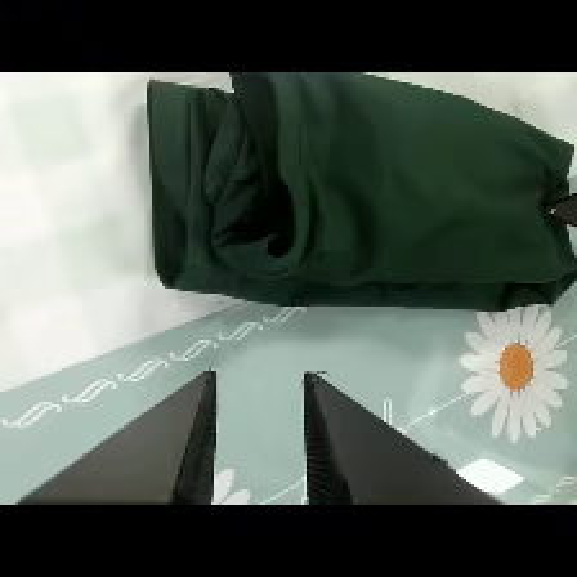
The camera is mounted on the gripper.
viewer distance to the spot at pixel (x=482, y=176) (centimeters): 42.1
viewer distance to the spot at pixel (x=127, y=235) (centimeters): 38.4
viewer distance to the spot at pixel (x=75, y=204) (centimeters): 37.1
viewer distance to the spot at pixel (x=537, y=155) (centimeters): 44.1
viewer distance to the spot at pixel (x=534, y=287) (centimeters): 50.1
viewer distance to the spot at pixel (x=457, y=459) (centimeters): 48.7
